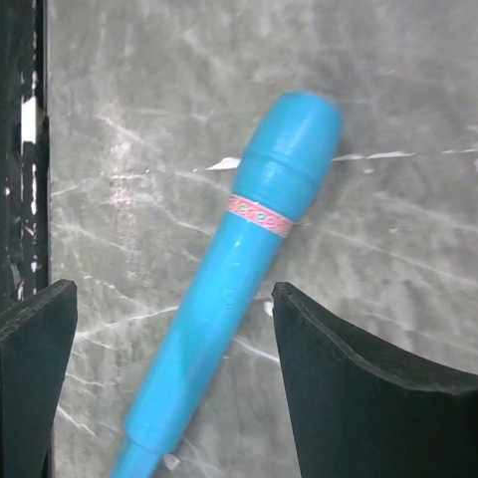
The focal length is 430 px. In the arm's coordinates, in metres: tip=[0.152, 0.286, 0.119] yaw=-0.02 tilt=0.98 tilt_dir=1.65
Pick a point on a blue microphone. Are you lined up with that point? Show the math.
Blue microphone: pixel (234, 279)
Where the gripper would land if lowered vertically: (200, 287)
Gap right in the picture ≈ 0.017 m
Gap up in the picture ≈ 0.004 m
Picture right, in the arm's axes = (cos(yaw), sin(yaw)) = (cos(-0.02), sin(-0.02)) = (1.000, -0.020)
Picture up, in the arm's axes = (-sin(yaw), cos(yaw)) = (0.020, 1.000)
Move = gap right · picture right + gap up · picture up = 0.017 · (1.000, -0.020) + 0.004 · (0.020, 1.000) = (0.017, 0.004) m
Goal = tip + move = (0.152, 0.286) + (0.017, 0.004) = (0.169, 0.290) m
Length of the move = √(0.017² + 0.004²) = 0.017 m
Lined up (within 0.02 m)? 0.017 < 0.02, so yes
